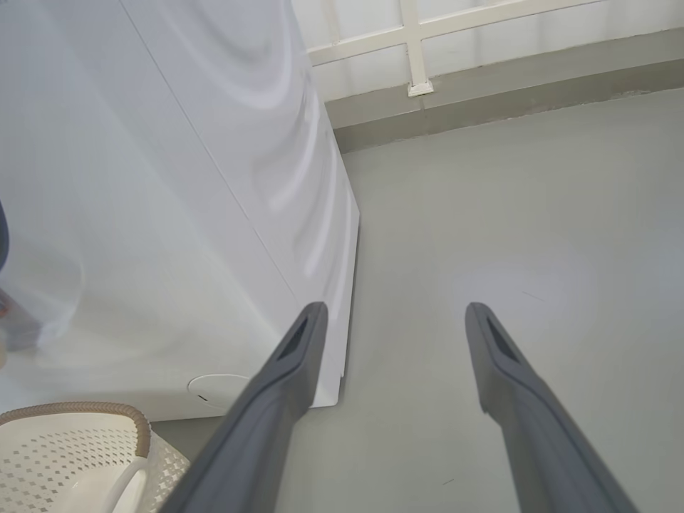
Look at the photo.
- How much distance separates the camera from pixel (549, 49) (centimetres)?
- about 80.6 cm
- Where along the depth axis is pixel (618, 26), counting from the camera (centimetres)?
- about 74.7 cm
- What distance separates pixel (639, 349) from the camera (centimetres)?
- about 34.2 cm
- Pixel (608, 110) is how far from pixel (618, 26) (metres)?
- about 0.282 m
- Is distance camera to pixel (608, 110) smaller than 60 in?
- yes
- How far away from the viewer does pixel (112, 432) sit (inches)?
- about 16.4 in
